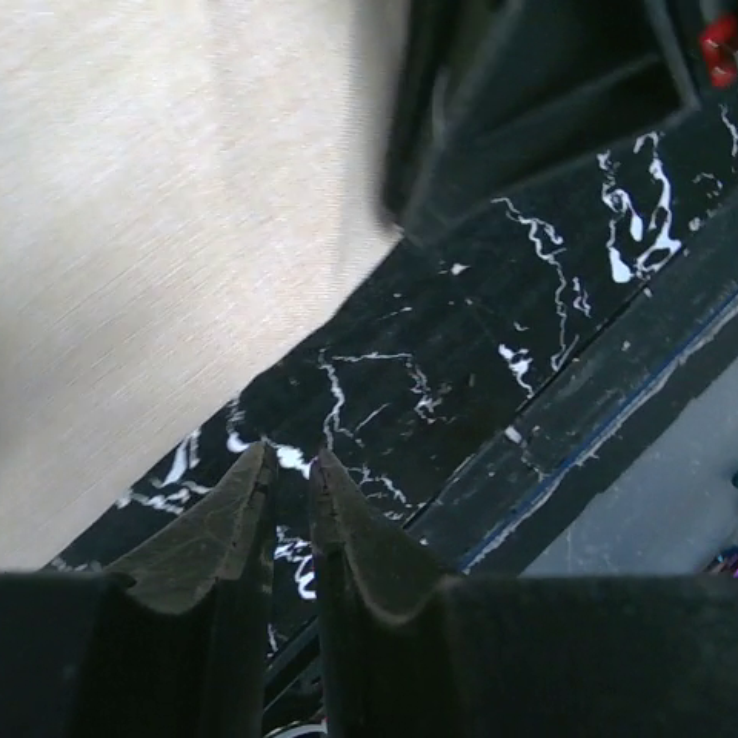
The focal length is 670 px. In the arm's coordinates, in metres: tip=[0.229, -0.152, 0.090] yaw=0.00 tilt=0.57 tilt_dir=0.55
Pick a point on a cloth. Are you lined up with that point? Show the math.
Cloth: at (20, 214)
Spot straight below the gripper: (174, 311)
Offset right in the image ≈ -0.037 m
Offset up in the image ≈ 0.038 m
Image right, in the arm's axes = (cos(yaw), sin(yaw)) = (cos(0.00), sin(0.00)) = (1.000, 0.000)
Image up, in the arm's axes = (-sin(yaw), cos(yaw)) = (0.000, 1.000)
Move = offset right * image right + offset up * image up = -0.037 * (1.000, 0.000) + 0.038 * (0.000, 1.000) = (-0.037, 0.038) m
Goal = tip + move = (0.229, -0.152) + (-0.037, 0.038) = (0.192, -0.114) m
Length of the move = sqrt((-0.037)^2 + 0.038^2) = 0.053 m
Lined up (within 0.02 m)? 0.053 >= 0.02, so no
